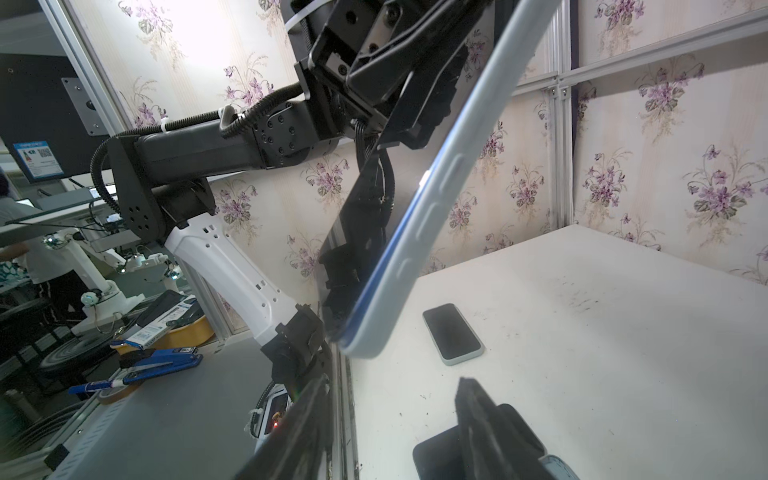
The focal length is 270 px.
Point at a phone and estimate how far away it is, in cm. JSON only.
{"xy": [457, 342], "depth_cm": 48.7}
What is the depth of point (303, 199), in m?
0.691
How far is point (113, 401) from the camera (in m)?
0.589
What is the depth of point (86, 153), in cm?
61.7
